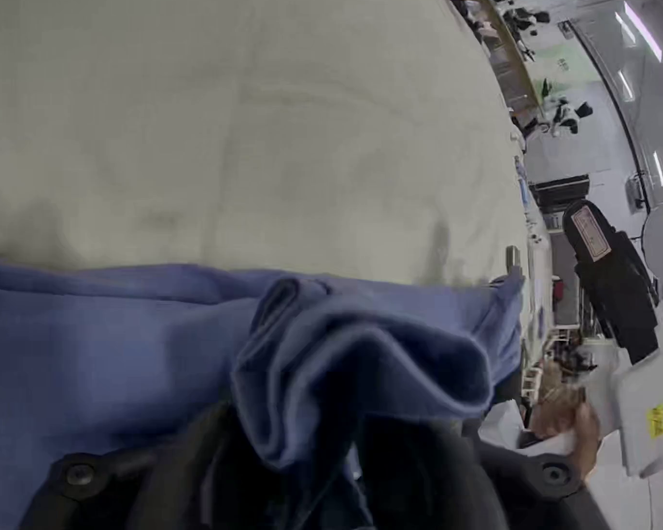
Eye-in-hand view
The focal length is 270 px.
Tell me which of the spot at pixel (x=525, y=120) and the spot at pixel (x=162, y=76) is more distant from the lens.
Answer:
spot at pixel (x=525, y=120)
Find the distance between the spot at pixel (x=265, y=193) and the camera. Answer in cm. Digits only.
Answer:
11.4
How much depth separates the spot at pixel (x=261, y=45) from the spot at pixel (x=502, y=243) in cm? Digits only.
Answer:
28.5
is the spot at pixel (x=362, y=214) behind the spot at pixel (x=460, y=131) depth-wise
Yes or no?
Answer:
No
